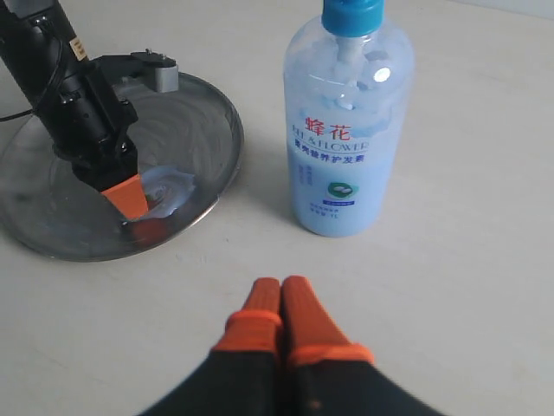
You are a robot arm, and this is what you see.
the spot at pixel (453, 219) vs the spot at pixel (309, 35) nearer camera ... The spot at pixel (309, 35)
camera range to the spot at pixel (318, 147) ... 0.303 meters
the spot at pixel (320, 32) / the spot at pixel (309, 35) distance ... 0.009 meters
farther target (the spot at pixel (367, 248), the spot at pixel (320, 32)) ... The spot at pixel (367, 248)
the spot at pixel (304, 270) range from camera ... 0.388 meters
